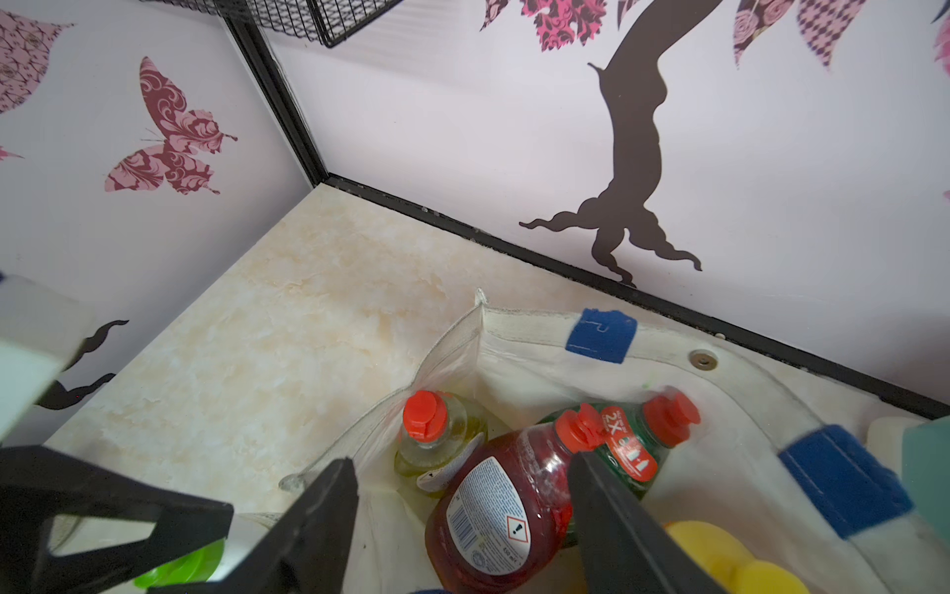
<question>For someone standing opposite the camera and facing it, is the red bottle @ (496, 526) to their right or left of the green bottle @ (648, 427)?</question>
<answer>right</answer>
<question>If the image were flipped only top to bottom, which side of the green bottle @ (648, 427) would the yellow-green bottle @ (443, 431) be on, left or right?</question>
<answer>left</answer>
